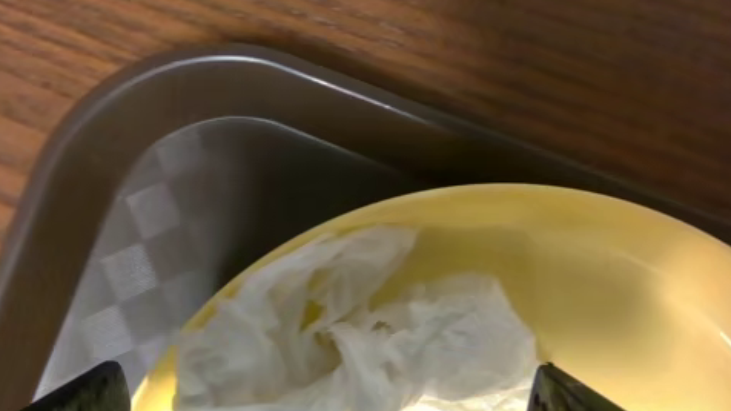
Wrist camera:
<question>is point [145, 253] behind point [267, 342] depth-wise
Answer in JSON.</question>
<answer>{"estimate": true}</answer>
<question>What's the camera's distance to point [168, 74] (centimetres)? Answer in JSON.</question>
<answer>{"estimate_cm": 13.0}</answer>
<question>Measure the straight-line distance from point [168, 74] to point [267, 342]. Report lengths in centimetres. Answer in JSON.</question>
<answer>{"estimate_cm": 7.6}</answer>
